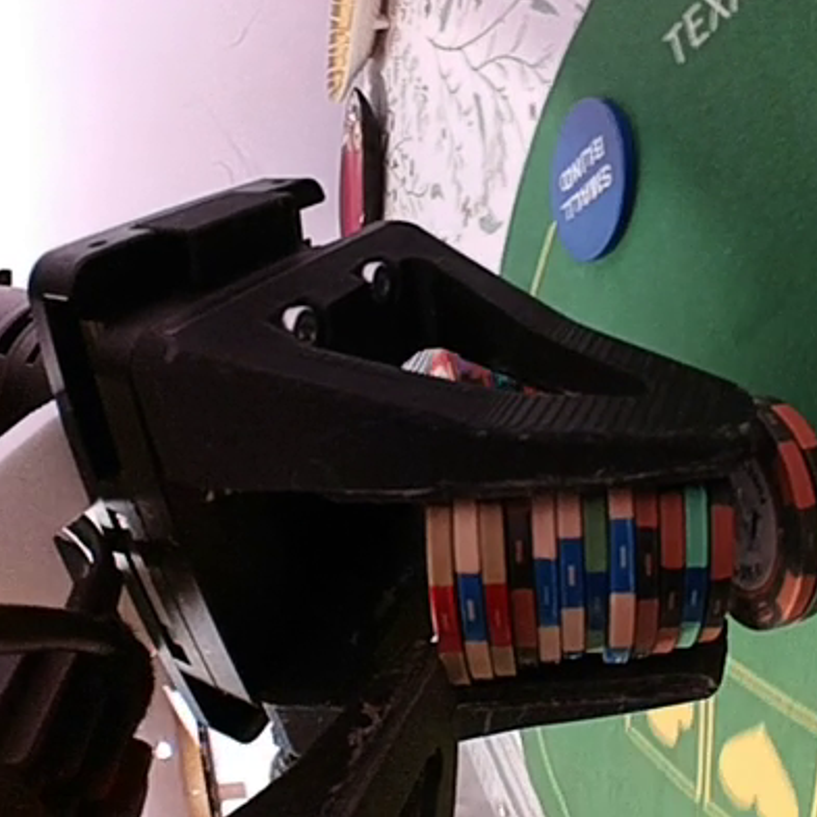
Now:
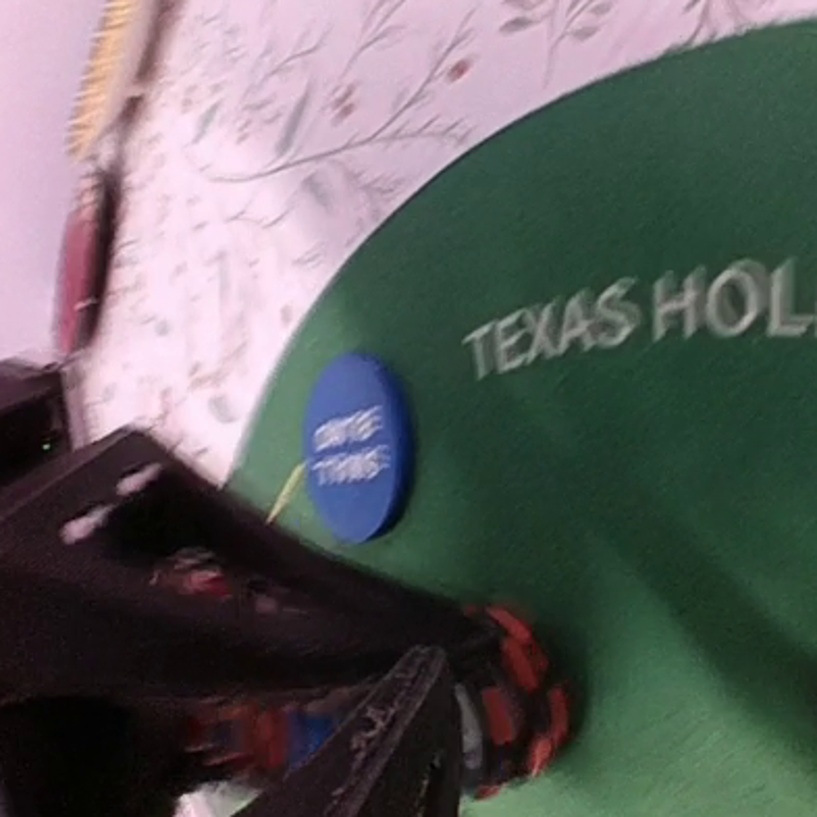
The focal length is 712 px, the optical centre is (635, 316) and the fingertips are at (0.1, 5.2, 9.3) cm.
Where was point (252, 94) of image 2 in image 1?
out of view
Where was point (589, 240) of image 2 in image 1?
out of view
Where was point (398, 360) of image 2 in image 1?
[615, 87]
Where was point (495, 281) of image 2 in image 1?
out of view
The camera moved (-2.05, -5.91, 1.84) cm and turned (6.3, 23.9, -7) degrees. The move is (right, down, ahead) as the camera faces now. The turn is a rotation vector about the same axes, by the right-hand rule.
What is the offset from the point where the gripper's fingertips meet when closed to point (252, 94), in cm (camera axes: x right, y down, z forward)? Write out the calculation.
In image 1: out of view, so can't triangulate
Estimated depth ≈ 25.5 cm
Right of the camera ≈ -15.8 cm
Down from the camera ≈ -9.2 cm
Offset = (right, down, depth) - fingertips = (-15.8, -9.2, 25.5) - (0.1, 5.2, 9.3) = (-15.9, -14.4, 16.2) cm
Between the fingers? no
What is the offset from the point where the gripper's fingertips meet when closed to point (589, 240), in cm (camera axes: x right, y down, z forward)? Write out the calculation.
In image 1: out of view, so can't triangulate
Estimated depth ≈ 13.3 cm
Right of the camera = (x - centre x) * depth / focal length = (589 - 635) * 13.3 / 712 = -0.9 cm
Down from the camera = (y - centre y) * depth / focal length = (240 - 316) * 13.3 / 712 = -1.4 cm
Offset = (right, down, depth) - fingertips = (-0.9, -1.4, 13.3) - (0.1, 5.2, 9.3) = (-1.0, -6.6, 4.0) cm
Between the fingers? no
